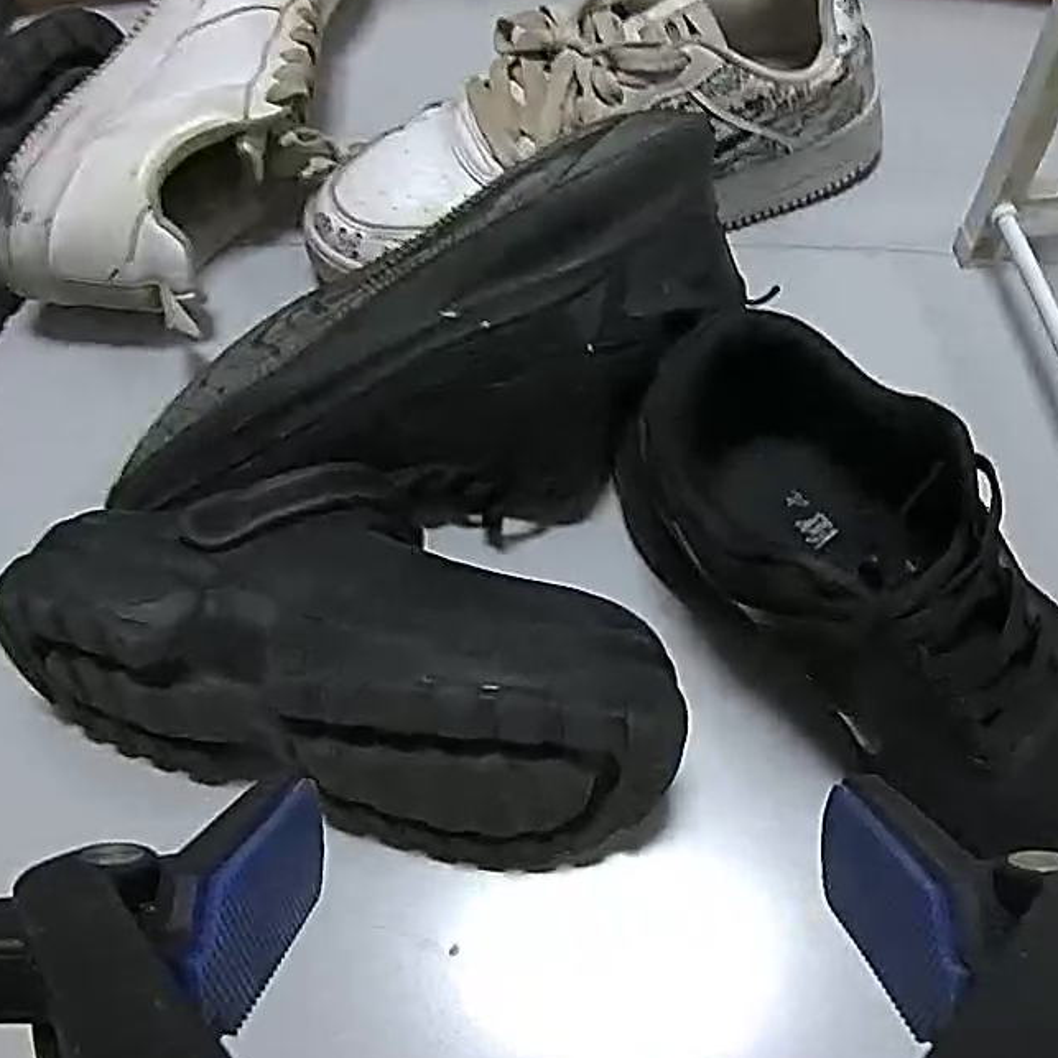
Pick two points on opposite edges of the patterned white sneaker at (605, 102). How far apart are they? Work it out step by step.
Real size ≈ 23.1 cm
Edge pixels: (396, 129), (873, 68)
Apparent size = sqrt((873 - 396)^2 + (129 - 68)^2) = 481 px
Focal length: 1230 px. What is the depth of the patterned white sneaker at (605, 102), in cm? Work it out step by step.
Distance = focal length * real size / apparent size = 1230 * 23.1 / 481 = 59.1 cm
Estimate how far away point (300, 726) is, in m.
0.41
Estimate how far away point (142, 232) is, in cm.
53.0
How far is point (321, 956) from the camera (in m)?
0.45
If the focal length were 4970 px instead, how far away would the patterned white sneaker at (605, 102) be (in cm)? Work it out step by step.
Distance = focal length * real size / apparent size = 4970 * 23.1 / 481 = 238.7 cm
